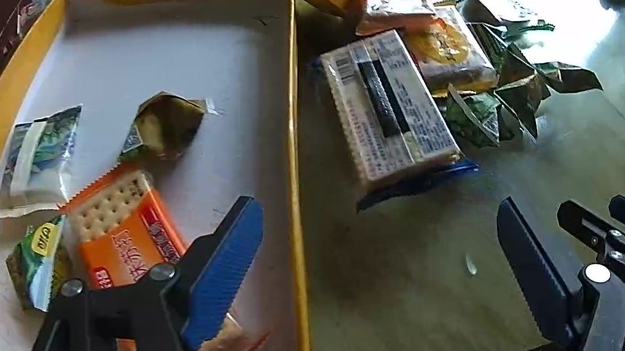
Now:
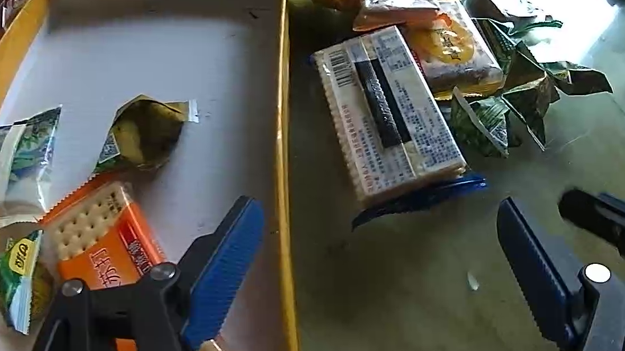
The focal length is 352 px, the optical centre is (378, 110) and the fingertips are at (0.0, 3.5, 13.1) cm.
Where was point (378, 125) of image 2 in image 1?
[379, 118]
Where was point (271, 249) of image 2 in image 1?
[282, 228]
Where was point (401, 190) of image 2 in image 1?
[400, 174]
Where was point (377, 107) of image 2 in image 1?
[379, 102]
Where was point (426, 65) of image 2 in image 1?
[423, 65]
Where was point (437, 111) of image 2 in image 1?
[433, 105]
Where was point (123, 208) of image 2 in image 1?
[145, 194]
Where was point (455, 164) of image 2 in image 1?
[450, 151]
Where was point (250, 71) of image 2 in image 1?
[260, 71]
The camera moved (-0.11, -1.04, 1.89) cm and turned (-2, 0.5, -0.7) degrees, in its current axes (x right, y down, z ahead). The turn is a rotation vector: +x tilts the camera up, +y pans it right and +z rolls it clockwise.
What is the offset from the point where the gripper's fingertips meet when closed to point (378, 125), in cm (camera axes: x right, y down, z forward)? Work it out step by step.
Same point in image 1: (379, 118)
Lens distortion: small
Corrected for the turn = (379, 118) rotated by (2, -0.5, 0.7) degrees = (376, 106)
Disparity in y = 106 - 125 = -19 px
Pixels from centre = 106 - 110 = -4 px
Depth = (focal length * move down - pixels from centre * move ahead) / disparity = (352 * (-1.04) - (-4) * 1.89) / (-19) = (-366.08 - (-7.56)) / (-19) = -358.52 / (-19) = 18.9 cm
Right of the camera = (x - centre x) * depth / focal length = (378 - 378) * 18.9 / 352 = 0.0 cm
Down from the camera = (y - centre y) * depth / focal length = (125 - 110) * 18.9 / 352 = 0.8 cm
Offset = (right, down, depth) - fingertips = (0.0, 0.8, 18.9) - (0.0, 3.5, 13.1) = (0.0, -2.7, 5.8) cm
Would closing now pinch that exact spot? no
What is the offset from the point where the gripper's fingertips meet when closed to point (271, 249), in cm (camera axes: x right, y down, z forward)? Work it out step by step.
Same point in image 1: (282, 228)
Lens distortion: too large to triangulate
Depth by eye: about 15.4 cm
Right of the camera: about -5.1 cm
Down from the camera: about 6.7 cm
Offset = (right, down, depth) - fingertips = (-5.1, 6.7, 15.4) - (0.0, 3.5, 13.1) = (-5.1, 3.2, 2.3) cm
Would closing now pinch that exact spot? no
